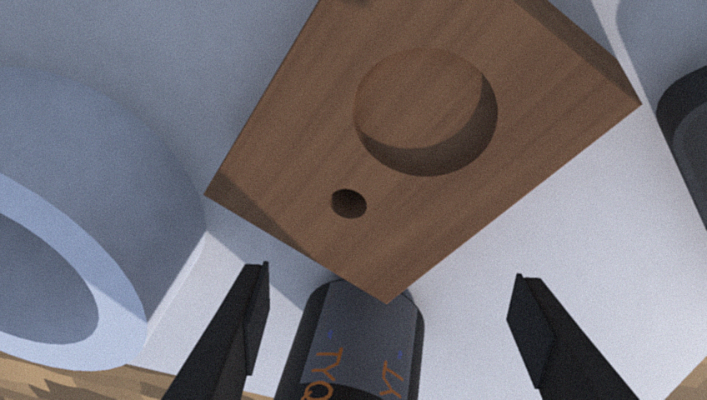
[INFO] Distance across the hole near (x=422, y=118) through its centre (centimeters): 3.6
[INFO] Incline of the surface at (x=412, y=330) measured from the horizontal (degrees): 90
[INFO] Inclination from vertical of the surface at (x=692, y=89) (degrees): 0
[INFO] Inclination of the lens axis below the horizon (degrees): 50
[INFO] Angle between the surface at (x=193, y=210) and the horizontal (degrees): 90
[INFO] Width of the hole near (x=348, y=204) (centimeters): 1.1
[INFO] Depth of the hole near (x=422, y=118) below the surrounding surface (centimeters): 0.4
